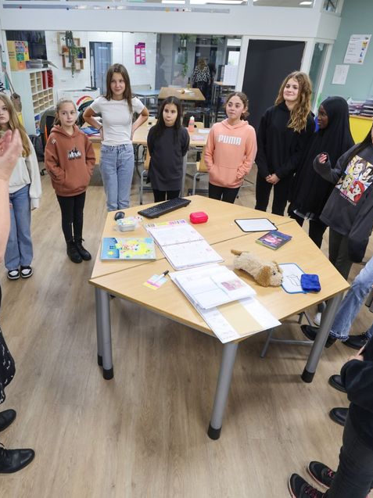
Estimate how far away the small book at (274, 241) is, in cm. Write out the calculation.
Edges: (256, 242), (291, 236)
Physical size ≈ 21.6 cm
Size in the image = √((291 - 256)² + (242 - 236)²) = 36 px
Focal length ≈ 350 px
Depth = focal length × physical size / size in the image = 350 × 21.6 / 36 = 210.0 cm
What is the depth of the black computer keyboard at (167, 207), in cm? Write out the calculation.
Edges: (142, 216), (186, 198)
Physical size ≈ 34.0 cm
Size in the image = √((186 - 142)² + (216 - 198)²) = 48 px
Depth = focal length × physical size / size in the image = 350 × 34.0 / 48 = 247.9 cm
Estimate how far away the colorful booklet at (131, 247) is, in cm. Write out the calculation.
Edges: (101, 248), (156, 248)
Physical size ≈ 31.1 cm
Size in the image = 156 - 101 = 55 px
Depth = focal length × physical size / size in the image = 350 × 31.1 / 55 = 197.9 cm
